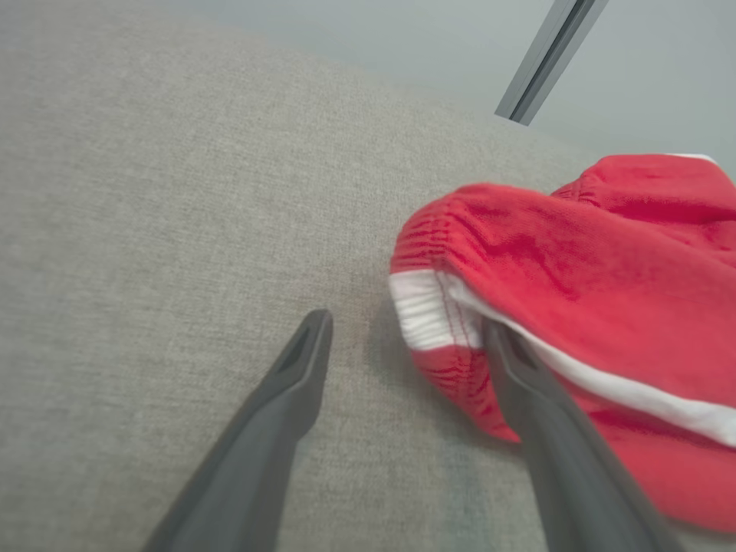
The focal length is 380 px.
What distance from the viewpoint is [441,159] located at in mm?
218

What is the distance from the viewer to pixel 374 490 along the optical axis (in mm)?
99

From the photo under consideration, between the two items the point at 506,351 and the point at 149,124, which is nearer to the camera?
the point at 506,351

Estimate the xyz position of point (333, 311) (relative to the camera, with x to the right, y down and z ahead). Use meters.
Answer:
(-0.011, 0.012, 0.130)

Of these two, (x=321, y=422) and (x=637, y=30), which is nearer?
(x=321, y=422)

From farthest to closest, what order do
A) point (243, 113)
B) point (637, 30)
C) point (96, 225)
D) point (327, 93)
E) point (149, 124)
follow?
1. point (637, 30)
2. point (327, 93)
3. point (243, 113)
4. point (149, 124)
5. point (96, 225)

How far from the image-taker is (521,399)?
74 millimetres

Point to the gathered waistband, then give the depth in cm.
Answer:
(432,307), 9.5 cm

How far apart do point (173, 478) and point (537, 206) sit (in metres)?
0.114

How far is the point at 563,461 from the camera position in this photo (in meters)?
0.058

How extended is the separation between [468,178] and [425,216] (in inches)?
4.94

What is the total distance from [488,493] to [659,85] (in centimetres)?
71.1

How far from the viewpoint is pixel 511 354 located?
0.270 ft

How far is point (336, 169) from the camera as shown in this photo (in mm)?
183

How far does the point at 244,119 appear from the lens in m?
0.191

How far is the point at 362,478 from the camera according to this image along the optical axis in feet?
0.330

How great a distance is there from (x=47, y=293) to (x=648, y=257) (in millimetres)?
177

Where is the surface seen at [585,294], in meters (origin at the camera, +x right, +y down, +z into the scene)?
(0.065, 0.005, 0.106)
